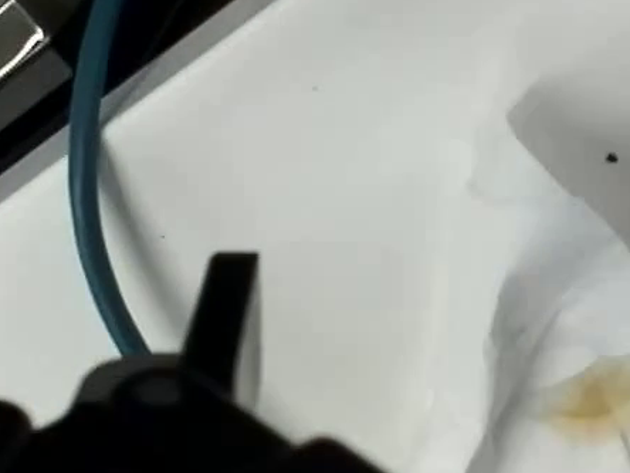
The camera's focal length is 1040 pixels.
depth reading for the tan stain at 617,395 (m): 0.351
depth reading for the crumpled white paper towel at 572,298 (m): 0.315
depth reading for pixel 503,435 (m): 0.353
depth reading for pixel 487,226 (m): 0.321
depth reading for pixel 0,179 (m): 0.356
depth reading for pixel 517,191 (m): 0.313
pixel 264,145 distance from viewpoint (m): 0.313
